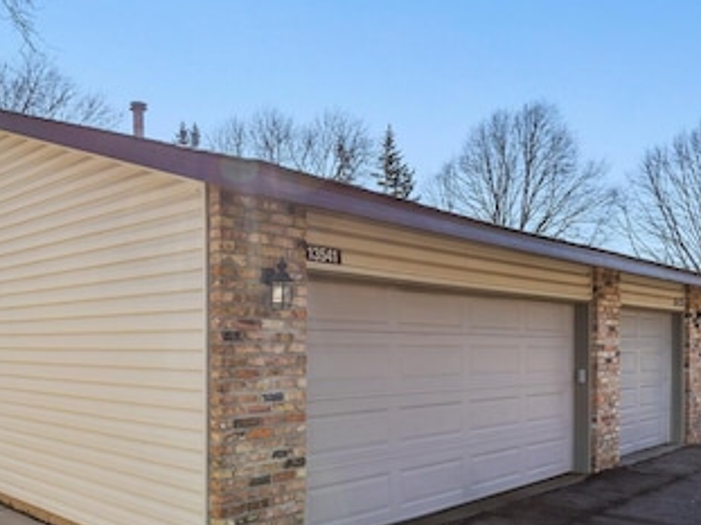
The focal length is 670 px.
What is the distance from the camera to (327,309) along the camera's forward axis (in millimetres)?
5363

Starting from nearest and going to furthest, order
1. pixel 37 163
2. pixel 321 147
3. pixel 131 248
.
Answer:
pixel 131 248
pixel 37 163
pixel 321 147

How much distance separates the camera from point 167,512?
4433 mm

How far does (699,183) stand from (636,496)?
3262cm

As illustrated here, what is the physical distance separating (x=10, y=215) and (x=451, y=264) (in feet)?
14.2

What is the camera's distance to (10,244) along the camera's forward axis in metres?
6.31

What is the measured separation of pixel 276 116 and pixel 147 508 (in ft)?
91.8

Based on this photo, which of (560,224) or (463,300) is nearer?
(463,300)

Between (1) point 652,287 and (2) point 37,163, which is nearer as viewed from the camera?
(2) point 37,163

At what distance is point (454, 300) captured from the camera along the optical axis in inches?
267

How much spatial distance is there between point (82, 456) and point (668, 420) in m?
9.29

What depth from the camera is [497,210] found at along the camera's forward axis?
32334 millimetres

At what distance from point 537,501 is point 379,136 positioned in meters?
27.5

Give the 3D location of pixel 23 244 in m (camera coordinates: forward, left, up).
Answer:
(6.13, 3.18, 0.19)

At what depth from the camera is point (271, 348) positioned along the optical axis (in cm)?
448

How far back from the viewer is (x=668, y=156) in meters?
37.0

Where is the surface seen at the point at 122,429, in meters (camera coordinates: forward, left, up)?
(4.88, 1.77, -1.29)

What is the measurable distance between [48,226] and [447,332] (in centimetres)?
389

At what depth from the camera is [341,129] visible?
31.8 m

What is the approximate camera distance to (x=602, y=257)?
26.4ft

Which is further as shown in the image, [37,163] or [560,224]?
[560,224]

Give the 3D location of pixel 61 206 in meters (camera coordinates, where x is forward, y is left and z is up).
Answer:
(5.64, 2.55, 0.50)

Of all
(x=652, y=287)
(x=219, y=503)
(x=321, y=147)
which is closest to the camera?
(x=219, y=503)
